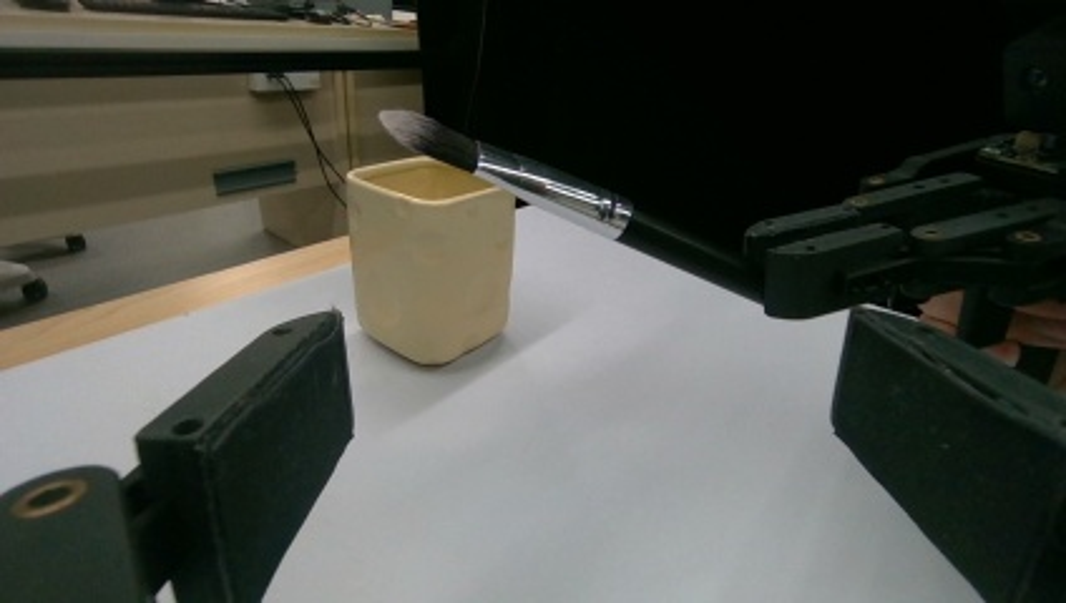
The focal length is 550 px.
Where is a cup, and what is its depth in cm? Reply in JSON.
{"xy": [431, 219], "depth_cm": 28.7}
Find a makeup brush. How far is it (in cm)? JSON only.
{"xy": [549, 189], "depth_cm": 14.3}
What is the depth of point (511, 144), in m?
1.47
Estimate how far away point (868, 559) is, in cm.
23.7
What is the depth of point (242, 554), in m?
0.06
